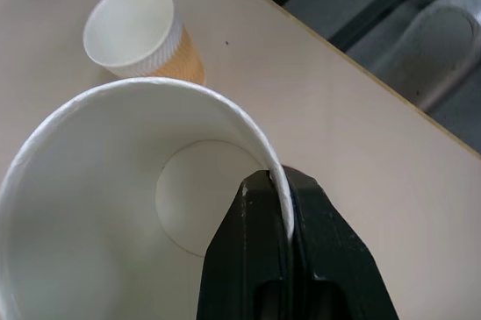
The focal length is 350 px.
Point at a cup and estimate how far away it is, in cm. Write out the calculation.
Location: (136, 35)
Edge pixels: (85, 25), (188, 34)
Size in pixels = √((188 - 85)² + (34 - 25)²) = 103 px
Real size ≈ 7.4 cm
Distance = focal length × real size / size in pixels = 350 × 7.4 / 103 = 25.1 cm
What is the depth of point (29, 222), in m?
0.09
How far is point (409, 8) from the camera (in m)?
0.91
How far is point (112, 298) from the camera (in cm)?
10.8
